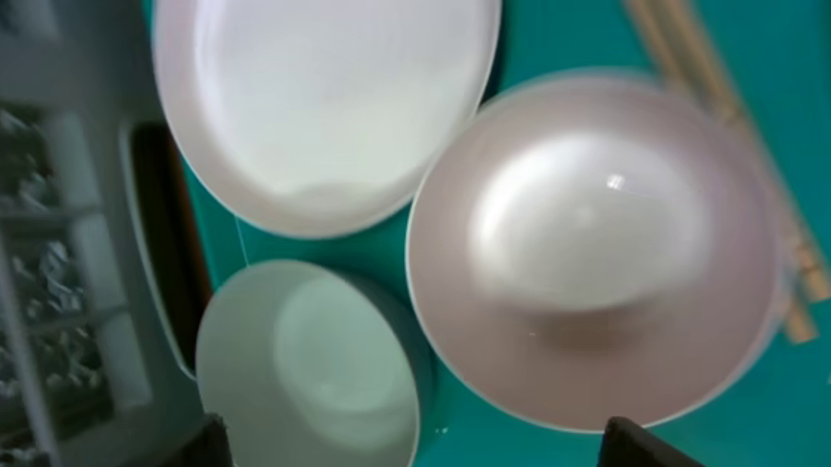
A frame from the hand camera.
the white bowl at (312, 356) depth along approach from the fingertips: 14.7 centimetres
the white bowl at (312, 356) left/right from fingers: 5.5 centimetres left
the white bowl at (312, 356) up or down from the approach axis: down
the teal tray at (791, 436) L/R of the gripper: right
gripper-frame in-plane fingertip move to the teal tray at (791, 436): 14.5 centimetres right / 6.5 centimetres down
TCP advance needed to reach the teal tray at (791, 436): 6.9 centimetres
